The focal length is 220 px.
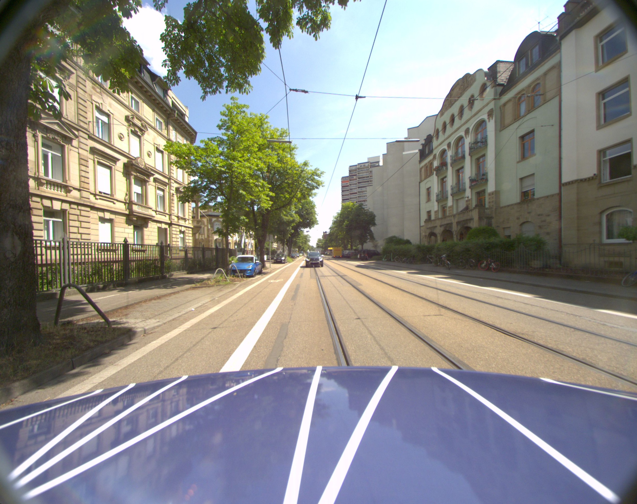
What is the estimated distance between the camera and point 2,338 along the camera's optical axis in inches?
117

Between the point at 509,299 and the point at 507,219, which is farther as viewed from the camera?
the point at 507,219

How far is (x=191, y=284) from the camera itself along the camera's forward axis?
1188cm

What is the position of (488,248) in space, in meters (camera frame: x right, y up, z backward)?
(11.36, 0.41, -15.08)

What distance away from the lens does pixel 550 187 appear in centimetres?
1622

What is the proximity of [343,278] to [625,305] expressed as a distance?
1008 cm

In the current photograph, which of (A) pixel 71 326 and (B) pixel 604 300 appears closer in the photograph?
(A) pixel 71 326

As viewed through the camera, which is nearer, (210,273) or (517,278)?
(517,278)

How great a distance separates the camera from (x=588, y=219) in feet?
46.3

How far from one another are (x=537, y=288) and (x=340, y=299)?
27.0ft

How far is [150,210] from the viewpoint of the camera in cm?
1984

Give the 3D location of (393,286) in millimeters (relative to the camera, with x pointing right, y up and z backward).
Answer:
(3304, -1443, -10093)

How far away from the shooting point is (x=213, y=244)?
37517 mm

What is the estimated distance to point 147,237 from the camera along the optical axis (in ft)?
65.3

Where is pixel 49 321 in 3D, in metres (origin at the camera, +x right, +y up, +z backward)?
(-5.03, -1.25, -4.16)

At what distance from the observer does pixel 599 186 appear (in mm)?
13433

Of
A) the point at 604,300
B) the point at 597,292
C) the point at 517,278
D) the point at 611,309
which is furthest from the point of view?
the point at 517,278

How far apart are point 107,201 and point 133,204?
6.04ft

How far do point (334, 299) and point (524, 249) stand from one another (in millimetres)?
13659

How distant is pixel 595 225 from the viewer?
13788 mm

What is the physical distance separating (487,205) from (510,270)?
1144 cm

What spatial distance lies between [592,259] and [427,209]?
20.7 m

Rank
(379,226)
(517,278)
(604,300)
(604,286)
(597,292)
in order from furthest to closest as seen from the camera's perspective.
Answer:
(379,226)
(517,278)
(604,286)
(597,292)
(604,300)
